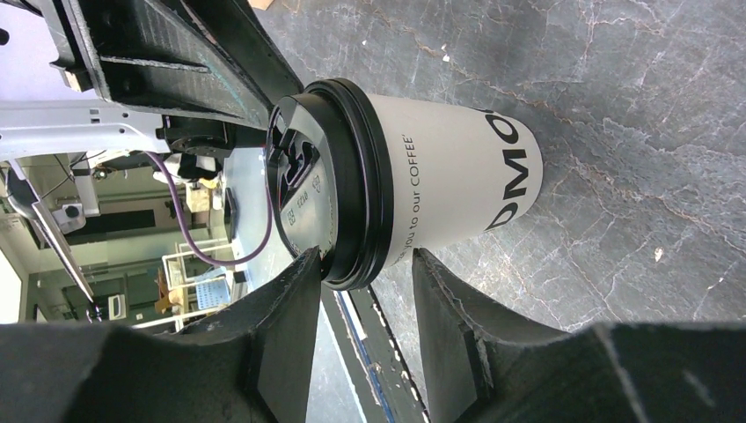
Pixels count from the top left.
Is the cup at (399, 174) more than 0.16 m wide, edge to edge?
No

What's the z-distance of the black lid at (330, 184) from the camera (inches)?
About 5.1 in.

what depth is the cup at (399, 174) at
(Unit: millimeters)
Estimated at 131 mm.

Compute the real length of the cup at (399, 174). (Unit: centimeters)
11.8 cm end to end.

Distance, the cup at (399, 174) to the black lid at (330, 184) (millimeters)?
24 mm

